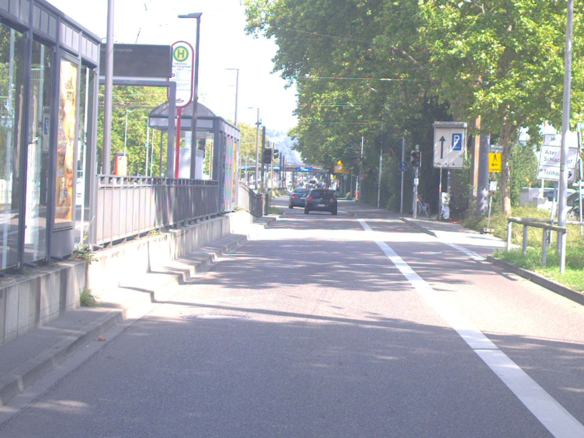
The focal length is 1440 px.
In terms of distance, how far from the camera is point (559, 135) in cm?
4488

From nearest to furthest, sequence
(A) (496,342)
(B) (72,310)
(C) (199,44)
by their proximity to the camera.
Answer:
(A) (496,342)
(B) (72,310)
(C) (199,44)

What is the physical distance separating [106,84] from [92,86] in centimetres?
139

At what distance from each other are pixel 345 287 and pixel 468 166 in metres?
44.9

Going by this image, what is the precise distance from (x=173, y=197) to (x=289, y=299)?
6991 millimetres

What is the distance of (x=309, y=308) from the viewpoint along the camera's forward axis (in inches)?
659

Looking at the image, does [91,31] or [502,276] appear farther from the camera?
[502,276]

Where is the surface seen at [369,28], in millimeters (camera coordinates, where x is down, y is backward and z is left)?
(-7929, -60585, -3240)

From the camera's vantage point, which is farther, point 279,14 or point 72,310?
point 279,14

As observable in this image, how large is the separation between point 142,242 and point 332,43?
4314 centimetres

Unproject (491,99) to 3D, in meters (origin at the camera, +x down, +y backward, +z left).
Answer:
(-3.72, -45.22, -6.27)

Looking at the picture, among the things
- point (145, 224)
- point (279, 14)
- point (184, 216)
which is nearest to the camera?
point (145, 224)

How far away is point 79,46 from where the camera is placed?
606 inches

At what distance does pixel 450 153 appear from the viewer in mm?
63115

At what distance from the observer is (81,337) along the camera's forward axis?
41.5ft

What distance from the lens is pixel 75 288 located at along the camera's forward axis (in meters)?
14.7

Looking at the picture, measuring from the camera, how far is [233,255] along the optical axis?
93.0 ft

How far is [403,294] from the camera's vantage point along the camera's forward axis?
749 inches

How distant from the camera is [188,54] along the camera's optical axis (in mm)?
30321

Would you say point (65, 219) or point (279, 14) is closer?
point (65, 219)

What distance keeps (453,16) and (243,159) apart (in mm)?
8783

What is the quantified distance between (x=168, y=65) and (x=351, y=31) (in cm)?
3380

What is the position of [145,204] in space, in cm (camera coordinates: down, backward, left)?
(-21, -2113, 213)
